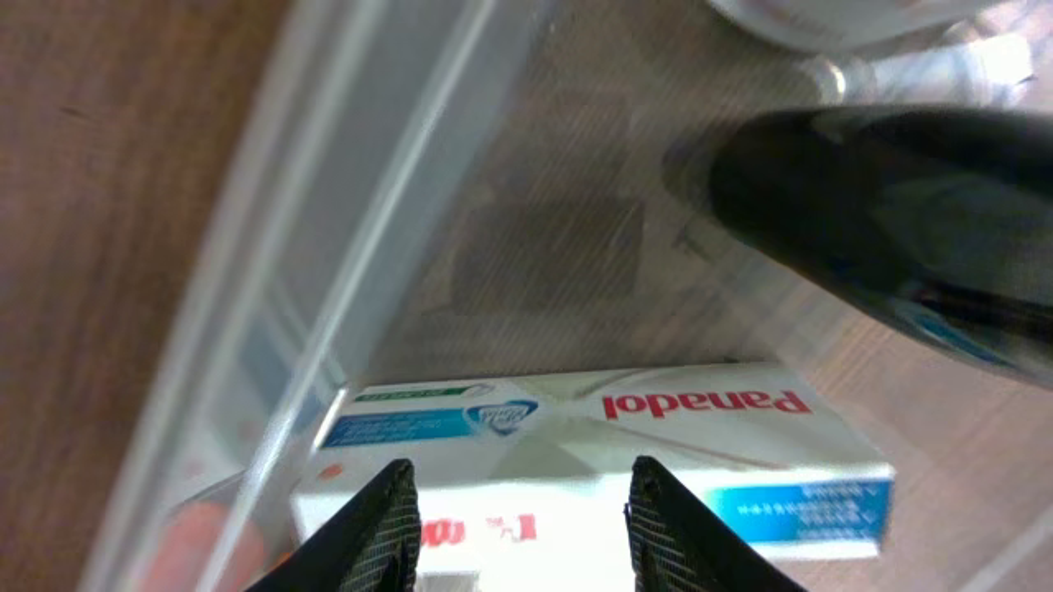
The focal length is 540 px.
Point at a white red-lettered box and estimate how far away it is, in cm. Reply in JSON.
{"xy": [524, 444], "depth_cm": 11.5}
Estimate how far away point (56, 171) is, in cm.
14.4
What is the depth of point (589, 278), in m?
0.149
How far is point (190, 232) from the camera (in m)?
0.149
